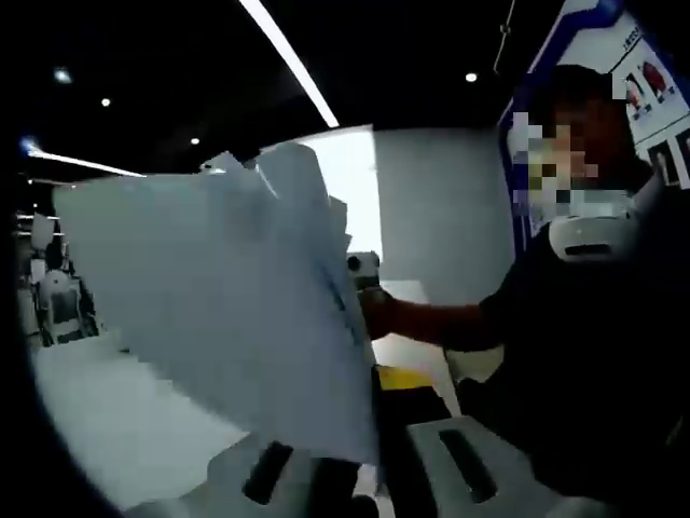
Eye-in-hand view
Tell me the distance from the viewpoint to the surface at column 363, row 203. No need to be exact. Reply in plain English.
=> From the viewpoint of this photo, the surface at column 363, row 203 is 2.6 m away.
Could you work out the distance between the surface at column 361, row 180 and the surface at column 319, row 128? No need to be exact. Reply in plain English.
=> distance from the surface at column 361, row 180 to the surface at column 319, row 128 is roughly 1.0 m
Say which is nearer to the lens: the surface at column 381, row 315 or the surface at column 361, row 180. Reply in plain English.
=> Comparing the surface at column 381, row 315 and the surface at column 361, row 180, the smaller distance from the camera belongs to the surface at column 381, row 315.
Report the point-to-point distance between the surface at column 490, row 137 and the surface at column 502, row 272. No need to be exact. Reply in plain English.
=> The segment joining the surface at column 490, row 137 and the surface at column 502, row 272 has a length of 1.7 m.
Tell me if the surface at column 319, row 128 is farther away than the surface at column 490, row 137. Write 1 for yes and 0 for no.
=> 1
